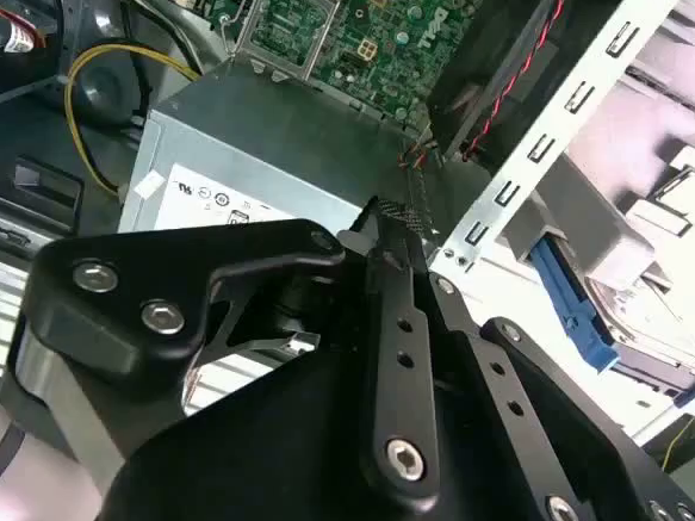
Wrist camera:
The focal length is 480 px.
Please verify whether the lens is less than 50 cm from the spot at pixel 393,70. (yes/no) Yes
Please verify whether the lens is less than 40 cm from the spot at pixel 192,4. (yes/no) Yes
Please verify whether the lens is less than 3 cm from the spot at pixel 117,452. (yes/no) No
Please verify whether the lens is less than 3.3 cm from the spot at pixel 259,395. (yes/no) No
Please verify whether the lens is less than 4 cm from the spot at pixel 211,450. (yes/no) No
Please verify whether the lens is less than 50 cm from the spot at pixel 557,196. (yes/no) Yes
